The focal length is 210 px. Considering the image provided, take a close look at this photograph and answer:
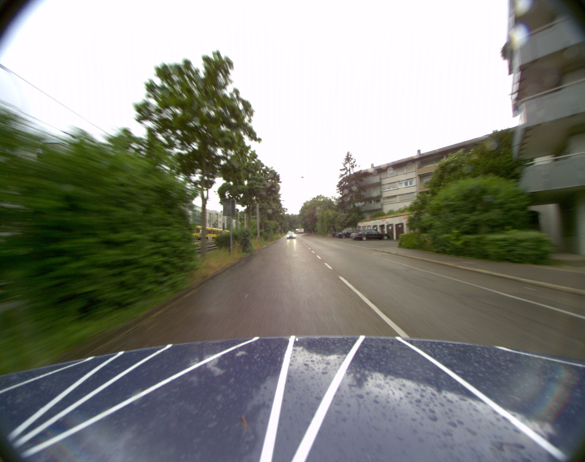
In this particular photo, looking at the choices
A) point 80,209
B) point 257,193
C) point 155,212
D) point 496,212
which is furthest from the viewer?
point 257,193

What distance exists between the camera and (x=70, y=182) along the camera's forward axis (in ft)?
10.0

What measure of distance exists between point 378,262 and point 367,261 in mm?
551

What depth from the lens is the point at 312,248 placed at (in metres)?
19.3

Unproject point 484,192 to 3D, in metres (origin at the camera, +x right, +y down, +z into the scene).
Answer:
(8.81, -1.90, 9.49)

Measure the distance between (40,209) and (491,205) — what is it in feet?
46.2

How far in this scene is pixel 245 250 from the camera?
13520 mm

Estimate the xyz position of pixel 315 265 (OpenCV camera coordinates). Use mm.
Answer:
(1053, 1552, 10005)

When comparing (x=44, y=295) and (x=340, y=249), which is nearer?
(x=44, y=295)

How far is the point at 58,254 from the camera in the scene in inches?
109

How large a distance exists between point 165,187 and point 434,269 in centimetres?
987

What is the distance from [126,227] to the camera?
3646 mm

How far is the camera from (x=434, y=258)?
10692mm

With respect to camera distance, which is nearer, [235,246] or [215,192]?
[235,246]

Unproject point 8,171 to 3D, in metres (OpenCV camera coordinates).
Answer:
(-3.69, -0.79, 2.66)

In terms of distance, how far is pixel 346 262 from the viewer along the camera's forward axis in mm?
10828

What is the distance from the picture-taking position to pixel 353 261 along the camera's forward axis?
35.6 feet

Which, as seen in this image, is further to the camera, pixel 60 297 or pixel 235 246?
pixel 235 246

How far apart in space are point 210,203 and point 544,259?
13.1m

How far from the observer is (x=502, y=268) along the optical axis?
7.90 metres

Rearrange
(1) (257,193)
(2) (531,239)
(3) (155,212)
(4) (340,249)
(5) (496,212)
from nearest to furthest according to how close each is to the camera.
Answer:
(3) (155,212), (2) (531,239), (5) (496,212), (4) (340,249), (1) (257,193)

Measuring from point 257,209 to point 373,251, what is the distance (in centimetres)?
1873

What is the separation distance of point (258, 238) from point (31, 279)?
2045cm
